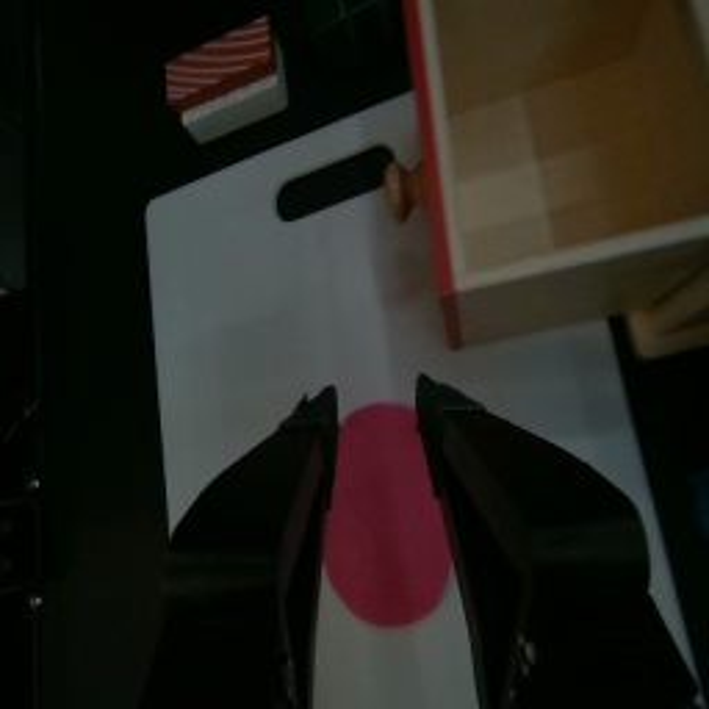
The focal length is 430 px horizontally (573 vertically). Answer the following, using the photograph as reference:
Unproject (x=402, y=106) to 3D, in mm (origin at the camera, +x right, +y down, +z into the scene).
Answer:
(33, -121, 280)

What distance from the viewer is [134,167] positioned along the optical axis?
0.331 m

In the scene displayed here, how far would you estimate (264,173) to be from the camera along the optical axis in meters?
0.298

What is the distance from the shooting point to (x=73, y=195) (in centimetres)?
34.4

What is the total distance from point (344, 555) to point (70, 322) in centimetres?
24.6

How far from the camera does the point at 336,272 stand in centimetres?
27.4

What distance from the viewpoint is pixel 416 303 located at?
25.9cm

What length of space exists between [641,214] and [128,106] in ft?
1.191

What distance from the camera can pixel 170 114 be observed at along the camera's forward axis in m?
0.330

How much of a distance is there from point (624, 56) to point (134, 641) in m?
0.394

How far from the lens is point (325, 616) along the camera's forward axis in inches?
9.75

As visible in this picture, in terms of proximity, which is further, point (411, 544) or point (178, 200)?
point (178, 200)

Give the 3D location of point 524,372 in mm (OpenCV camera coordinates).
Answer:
(96, 7, 239)

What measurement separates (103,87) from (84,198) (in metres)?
0.073

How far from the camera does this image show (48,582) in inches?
11.74

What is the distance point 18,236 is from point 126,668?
0.264 m

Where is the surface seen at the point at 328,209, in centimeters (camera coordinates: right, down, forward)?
(-1.5, -7.1, 28.2)

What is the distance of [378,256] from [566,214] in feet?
0.354

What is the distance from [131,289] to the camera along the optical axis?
315mm

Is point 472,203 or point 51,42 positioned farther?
point 51,42
